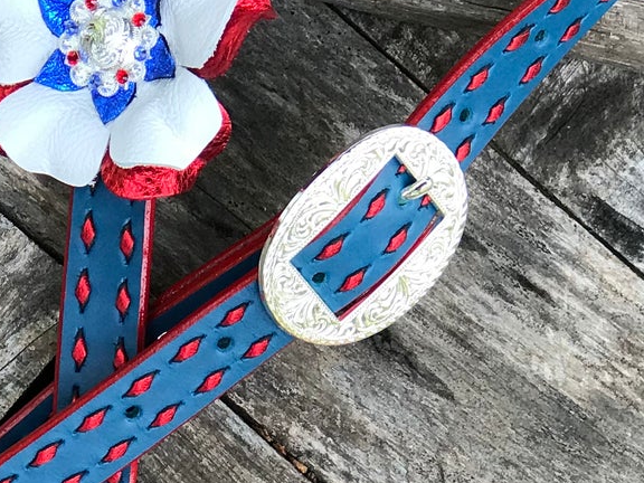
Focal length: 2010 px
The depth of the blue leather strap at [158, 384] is 44cm.
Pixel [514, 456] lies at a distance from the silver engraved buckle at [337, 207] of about 8cm.
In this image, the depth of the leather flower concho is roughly 42cm.
